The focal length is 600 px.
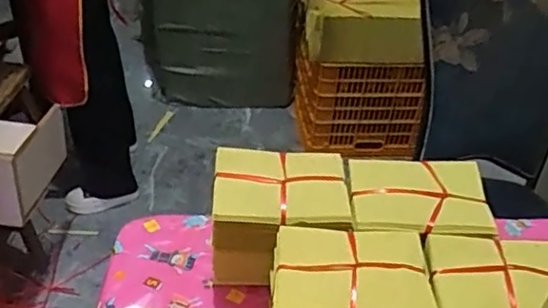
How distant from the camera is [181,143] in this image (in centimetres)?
218.5

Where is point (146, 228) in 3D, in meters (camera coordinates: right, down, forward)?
(-0.176, 0.104, 0.819)

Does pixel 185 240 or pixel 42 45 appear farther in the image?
pixel 42 45

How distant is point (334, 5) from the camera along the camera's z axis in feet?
6.02

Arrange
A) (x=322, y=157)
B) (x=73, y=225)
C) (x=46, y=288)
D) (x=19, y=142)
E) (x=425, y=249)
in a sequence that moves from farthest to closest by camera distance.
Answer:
(x=73, y=225) > (x=46, y=288) > (x=19, y=142) > (x=322, y=157) > (x=425, y=249)

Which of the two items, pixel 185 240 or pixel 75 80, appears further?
pixel 75 80

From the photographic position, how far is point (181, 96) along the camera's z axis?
246.2 cm

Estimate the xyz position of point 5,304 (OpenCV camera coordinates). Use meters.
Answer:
(-0.704, 0.395, 1.529)

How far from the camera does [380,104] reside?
6.377 feet

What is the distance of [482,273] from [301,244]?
0.19 m

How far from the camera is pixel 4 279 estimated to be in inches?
63.32

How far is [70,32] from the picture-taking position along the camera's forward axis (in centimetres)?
167.6

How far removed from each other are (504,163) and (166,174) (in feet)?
3.72

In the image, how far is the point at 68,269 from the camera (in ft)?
5.58

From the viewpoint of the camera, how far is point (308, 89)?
6.874 ft

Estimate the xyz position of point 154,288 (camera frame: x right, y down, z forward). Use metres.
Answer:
(-0.150, 0.169, 0.733)

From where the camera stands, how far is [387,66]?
6.032 feet

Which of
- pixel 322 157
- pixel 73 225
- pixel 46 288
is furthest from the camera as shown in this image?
pixel 73 225

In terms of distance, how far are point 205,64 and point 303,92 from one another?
1.281 feet

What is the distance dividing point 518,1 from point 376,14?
0.67 metres

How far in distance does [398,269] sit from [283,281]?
12.0 cm

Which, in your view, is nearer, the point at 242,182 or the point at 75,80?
the point at 242,182

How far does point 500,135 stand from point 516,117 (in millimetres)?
55
